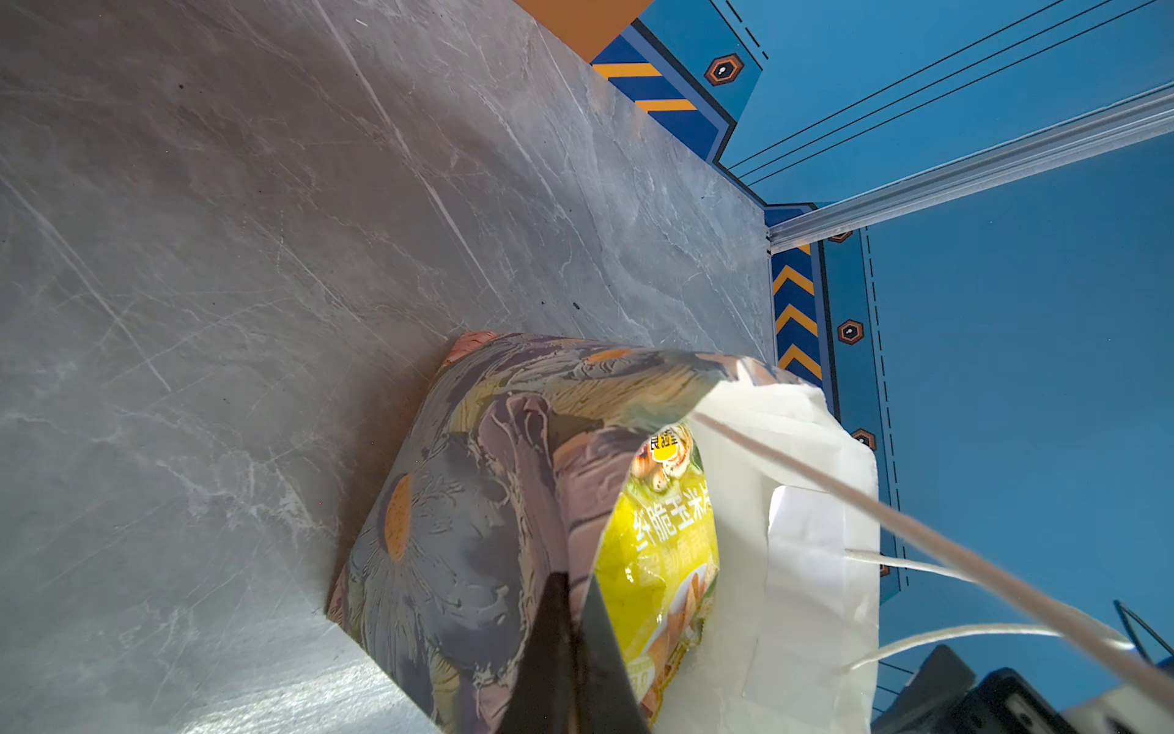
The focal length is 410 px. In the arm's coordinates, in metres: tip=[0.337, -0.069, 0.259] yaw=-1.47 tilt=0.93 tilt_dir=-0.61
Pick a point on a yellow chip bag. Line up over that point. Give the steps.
Yellow chip bag: pixel (658, 548)
Spot straight below the gripper: (515, 576)
Offset right in the image ≈ 0.116 m
Offset up in the image ≈ -0.017 m (as if seen from straight overhead; perspective puts the point's pixel above the landing spot)
Image right, in the arm's axes = (cos(yaw), sin(yaw)) = (cos(-1.47), sin(-1.47)) = (0.101, -0.995)
Image up, in the arm's axes = (-sin(yaw), cos(yaw)) = (0.995, 0.101)
Move = offset right · image right + offset up · image up = 0.116 · (0.101, -0.995) + (-0.017) · (0.995, 0.101) = (-0.005, -0.117) m
New position = tip + move = (0.337, -0.069) + (-0.005, -0.117) = (0.332, -0.186) m
Distance to move = √((-0.005)² + (-0.117)²) = 0.117 m
Lined up already (within 0.02 m)? 0.117 ≥ 0.02, so no
